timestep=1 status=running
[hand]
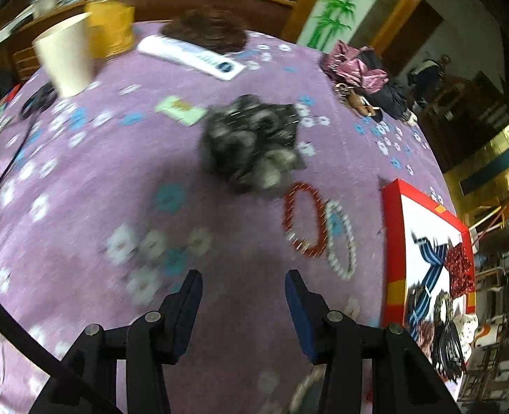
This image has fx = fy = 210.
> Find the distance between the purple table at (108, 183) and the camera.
0.150 meters
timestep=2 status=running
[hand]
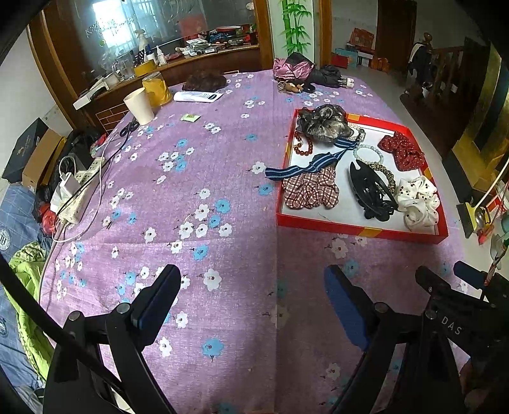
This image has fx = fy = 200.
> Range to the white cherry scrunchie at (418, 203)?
0.191 meters
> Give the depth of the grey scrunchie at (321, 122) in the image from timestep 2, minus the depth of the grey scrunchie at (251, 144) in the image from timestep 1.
0.134 meters
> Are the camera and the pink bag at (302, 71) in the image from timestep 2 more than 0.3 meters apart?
yes
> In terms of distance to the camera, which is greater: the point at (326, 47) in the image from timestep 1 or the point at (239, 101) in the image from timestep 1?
the point at (326, 47) in the image from timestep 1
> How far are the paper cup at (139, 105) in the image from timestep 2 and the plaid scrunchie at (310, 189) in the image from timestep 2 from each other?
0.513 meters
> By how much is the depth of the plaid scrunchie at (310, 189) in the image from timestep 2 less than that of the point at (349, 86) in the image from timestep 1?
0.069 meters
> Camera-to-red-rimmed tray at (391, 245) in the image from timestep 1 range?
0.205 meters
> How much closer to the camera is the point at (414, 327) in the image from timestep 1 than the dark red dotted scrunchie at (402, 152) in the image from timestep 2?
0.102 meters
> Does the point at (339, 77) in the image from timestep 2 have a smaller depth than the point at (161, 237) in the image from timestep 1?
no
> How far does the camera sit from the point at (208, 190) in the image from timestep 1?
0.176 meters
